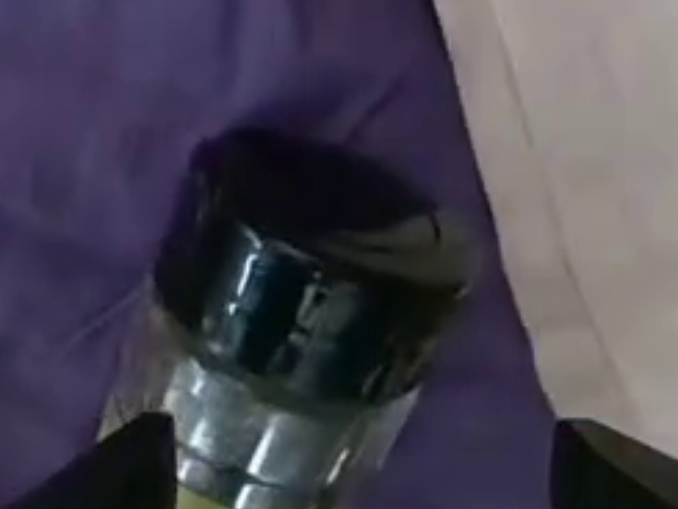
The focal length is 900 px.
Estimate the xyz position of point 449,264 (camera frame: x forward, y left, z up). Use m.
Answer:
(0.131, -0.016, -0.002)

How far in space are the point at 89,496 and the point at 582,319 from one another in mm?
112

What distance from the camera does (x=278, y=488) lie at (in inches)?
4.98

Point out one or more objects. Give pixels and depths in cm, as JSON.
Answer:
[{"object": "purple cloth", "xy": [117, 128], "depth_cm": 14.3}, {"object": "black lid", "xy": [294, 336], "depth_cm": 11.8}]

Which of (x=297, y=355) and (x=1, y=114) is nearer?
(x=297, y=355)

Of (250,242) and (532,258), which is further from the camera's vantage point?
(532,258)

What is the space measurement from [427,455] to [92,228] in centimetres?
7.6

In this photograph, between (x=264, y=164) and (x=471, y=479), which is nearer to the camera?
(x=264, y=164)

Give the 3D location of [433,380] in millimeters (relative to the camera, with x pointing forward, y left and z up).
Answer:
(168, -17, -24)

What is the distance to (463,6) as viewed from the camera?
146mm

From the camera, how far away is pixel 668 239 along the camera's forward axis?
0.17 m

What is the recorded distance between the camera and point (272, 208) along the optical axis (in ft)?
0.40

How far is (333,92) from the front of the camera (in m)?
0.15

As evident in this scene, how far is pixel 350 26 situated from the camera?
0.15 metres

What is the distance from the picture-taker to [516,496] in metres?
0.18

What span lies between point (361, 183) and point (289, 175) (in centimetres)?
1.3

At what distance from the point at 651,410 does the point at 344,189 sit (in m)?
0.08

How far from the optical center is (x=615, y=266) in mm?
166
